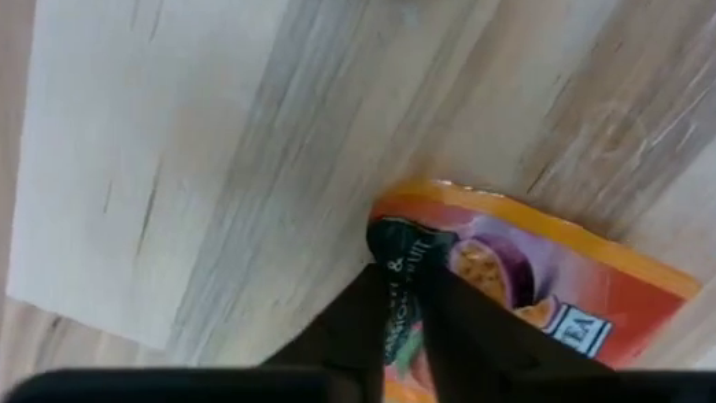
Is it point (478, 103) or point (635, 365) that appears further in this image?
point (635, 365)

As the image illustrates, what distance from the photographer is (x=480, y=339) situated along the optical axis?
67mm

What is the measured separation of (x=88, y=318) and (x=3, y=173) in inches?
1.55

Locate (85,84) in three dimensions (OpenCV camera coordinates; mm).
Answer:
(-48, -20, 78)

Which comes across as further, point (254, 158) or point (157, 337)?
point (157, 337)

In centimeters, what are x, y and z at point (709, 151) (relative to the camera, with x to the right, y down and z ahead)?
(6.6, -0.9, 8.2)

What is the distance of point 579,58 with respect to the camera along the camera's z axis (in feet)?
0.242

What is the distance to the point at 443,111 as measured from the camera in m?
0.079

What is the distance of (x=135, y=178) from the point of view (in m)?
0.088

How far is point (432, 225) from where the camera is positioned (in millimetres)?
86

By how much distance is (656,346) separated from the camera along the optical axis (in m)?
0.107

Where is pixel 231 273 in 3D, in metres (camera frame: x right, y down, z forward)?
(-0.028, 0.016, 0.099)

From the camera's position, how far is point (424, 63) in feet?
0.246

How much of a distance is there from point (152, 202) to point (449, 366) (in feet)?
0.215

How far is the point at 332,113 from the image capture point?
80 millimetres

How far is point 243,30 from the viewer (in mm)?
73

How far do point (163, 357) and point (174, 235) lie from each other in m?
0.040

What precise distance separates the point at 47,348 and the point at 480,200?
0.371 ft

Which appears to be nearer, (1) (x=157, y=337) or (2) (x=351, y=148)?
(2) (x=351, y=148)

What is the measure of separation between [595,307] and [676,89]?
0.148 ft

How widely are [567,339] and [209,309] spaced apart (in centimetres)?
8.1
